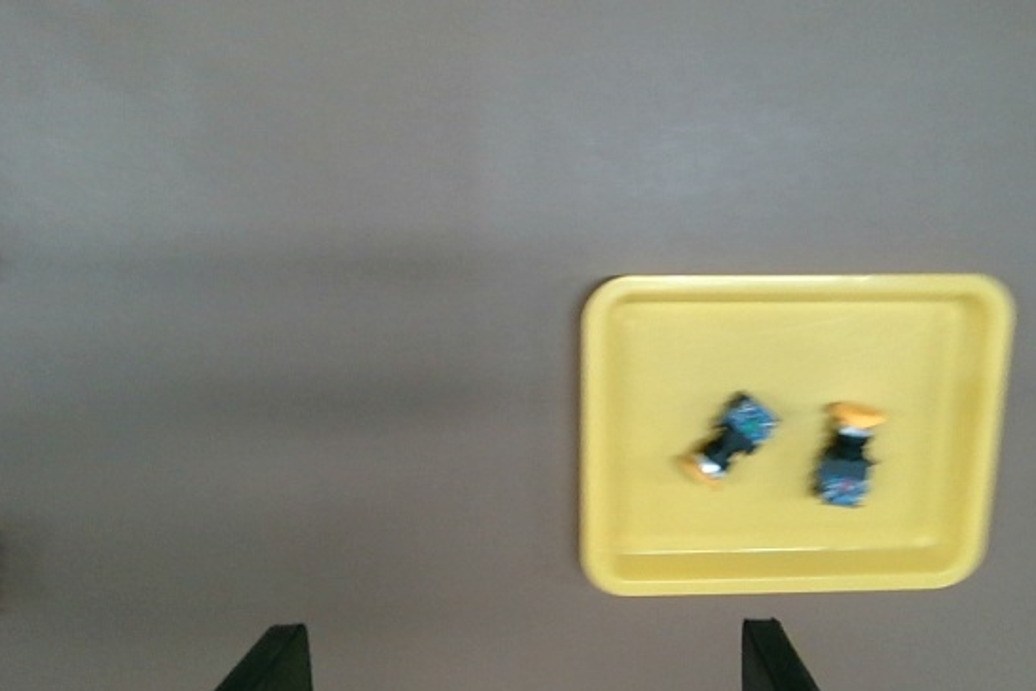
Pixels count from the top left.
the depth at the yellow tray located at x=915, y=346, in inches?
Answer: 23.7 inches
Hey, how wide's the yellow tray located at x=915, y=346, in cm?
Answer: 33.9 centimetres
